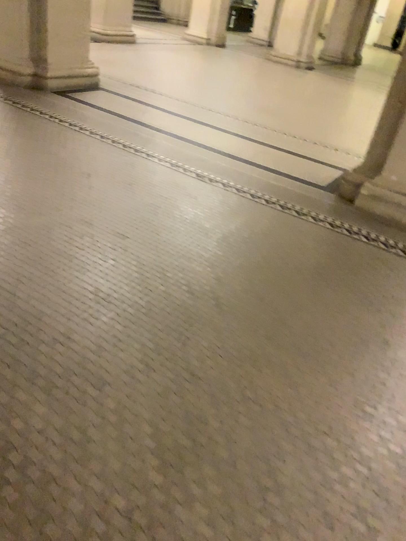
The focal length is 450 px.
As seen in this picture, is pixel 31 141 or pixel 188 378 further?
pixel 31 141

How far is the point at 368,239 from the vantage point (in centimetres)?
301

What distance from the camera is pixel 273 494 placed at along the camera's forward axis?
1.31m

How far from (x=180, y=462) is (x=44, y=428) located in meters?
0.42

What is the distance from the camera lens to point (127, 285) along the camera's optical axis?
81.7 inches

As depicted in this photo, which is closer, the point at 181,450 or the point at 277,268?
the point at 181,450

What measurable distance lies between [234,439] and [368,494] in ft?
1.41

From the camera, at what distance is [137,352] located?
172cm

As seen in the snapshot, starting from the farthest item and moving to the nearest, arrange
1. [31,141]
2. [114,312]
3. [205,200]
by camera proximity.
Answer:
[31,141] → [205,200] → [114,312]

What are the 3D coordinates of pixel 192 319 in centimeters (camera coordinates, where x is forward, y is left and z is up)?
(195, 4, -24)

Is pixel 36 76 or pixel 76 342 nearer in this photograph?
pixel 76 342

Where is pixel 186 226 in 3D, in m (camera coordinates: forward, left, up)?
(2.69, 0.10, 0.23)

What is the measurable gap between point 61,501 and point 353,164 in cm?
407

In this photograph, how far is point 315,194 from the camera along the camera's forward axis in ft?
11.6

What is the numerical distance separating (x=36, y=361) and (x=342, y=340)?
1280 mm

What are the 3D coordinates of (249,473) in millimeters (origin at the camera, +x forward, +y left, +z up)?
(1354, -142, -629)

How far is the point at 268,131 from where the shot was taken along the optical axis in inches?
195

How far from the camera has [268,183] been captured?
11.7 ft

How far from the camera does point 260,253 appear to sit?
101 inches

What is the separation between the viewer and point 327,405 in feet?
5.41

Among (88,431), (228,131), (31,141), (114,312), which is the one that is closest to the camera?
(88,431)

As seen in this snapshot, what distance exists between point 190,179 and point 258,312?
1.58 metres

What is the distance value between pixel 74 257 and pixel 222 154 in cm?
219
